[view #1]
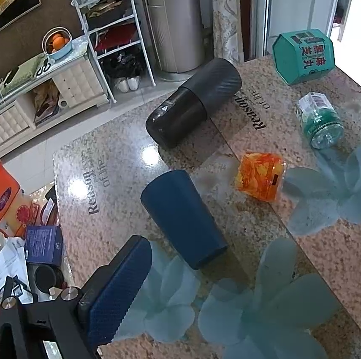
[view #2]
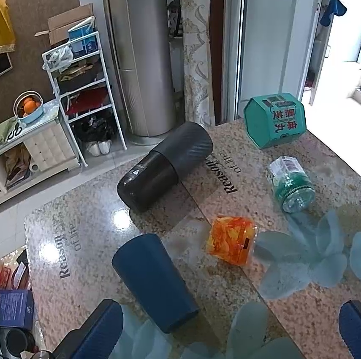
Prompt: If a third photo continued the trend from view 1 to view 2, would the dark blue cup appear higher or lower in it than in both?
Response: lower

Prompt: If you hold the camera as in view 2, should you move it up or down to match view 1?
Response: down

